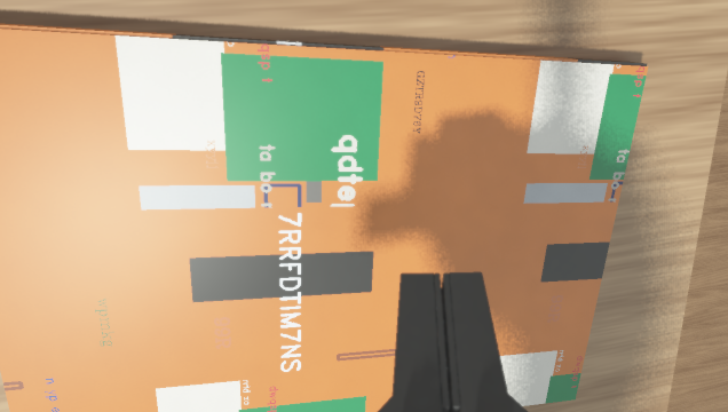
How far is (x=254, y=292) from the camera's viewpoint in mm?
187

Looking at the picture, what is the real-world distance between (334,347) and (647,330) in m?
0.161

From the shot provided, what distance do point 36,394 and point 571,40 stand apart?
23.7cm

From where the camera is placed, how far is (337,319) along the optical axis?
0.196 metres

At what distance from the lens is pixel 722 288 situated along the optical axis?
4.456 feet

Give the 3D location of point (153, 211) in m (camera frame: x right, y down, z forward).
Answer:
(-0.070, 0.001, 0.170)

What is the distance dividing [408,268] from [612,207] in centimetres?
9.0

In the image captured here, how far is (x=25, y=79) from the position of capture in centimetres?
15.1

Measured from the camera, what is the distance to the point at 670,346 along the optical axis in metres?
0.245

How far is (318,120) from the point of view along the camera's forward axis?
16.7cm

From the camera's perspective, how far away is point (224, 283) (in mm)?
183

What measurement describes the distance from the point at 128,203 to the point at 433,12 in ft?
0.402

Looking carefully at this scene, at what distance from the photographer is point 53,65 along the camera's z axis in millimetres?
150

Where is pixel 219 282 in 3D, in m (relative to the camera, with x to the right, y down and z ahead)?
(-0.052, 0.027, 0.183)

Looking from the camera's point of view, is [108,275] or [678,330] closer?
[108,275]
